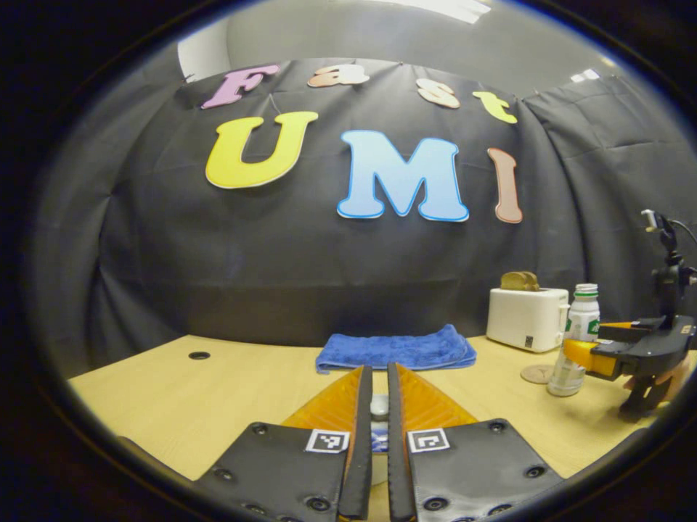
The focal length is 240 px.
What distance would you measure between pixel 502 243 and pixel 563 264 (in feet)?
1.032

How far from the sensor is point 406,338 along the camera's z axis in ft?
1.898

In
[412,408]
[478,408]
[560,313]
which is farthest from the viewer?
[560,313]

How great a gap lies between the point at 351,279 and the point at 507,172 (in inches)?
28.36

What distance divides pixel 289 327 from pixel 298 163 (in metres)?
0.530

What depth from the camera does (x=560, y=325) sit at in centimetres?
36.4

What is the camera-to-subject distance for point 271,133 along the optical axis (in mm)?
631

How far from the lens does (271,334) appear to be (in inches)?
23.63

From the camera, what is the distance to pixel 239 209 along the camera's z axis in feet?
1.987

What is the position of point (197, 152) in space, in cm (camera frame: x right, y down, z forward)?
(-56.0, -44.4, 62.0)

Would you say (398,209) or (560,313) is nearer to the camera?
(560,313)

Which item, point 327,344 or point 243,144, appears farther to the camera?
point 243,144

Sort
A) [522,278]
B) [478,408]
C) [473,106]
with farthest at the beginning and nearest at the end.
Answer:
[473,106], [522,278], [478,408]

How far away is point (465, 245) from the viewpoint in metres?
0.613

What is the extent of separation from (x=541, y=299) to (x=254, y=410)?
2.068 feet

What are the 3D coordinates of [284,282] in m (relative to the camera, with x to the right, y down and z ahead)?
(-0.168, 0.063, 0.592)

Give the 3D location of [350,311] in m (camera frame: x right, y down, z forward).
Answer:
(0.003, 0.151, 0.597)

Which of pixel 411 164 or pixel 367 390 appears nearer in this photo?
pixel 367 390

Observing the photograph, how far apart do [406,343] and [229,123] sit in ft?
3.346

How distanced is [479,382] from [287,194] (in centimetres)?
68.9

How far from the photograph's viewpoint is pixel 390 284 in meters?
0.596

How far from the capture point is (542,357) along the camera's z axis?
14.21 inches

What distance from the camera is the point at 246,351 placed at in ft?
1.783
